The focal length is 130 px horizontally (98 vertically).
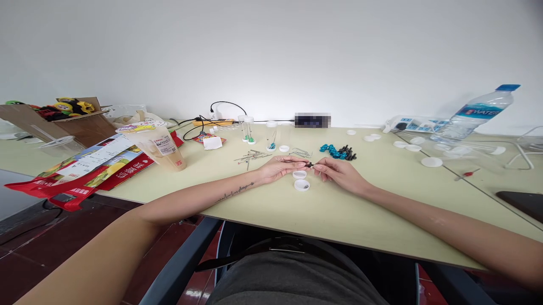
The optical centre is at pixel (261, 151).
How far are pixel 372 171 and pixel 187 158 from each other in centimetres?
55.7

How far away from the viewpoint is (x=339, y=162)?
290 mm

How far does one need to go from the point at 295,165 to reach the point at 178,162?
315 mm

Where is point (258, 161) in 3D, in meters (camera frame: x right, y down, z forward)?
(-0.011, 0.042, 0.423)

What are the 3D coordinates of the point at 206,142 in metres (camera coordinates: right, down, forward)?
(-0.220, -0.044, 0.530)

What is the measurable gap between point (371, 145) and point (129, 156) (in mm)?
773

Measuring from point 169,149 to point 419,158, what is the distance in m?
0.705

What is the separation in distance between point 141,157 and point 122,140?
88 millimetres

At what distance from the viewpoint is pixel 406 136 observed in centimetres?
53.8

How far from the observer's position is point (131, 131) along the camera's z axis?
0.268 meters

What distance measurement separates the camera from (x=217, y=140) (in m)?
0.538

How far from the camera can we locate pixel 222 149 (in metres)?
0.488

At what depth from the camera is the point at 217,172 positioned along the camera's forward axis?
0.382 metres

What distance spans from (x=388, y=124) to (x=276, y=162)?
0.598 meters

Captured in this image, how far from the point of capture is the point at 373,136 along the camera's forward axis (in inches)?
20.66

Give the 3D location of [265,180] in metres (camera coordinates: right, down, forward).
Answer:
(0.007, 0.093, 0.314)

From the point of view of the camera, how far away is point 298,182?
0.317m

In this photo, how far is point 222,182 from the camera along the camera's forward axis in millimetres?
281
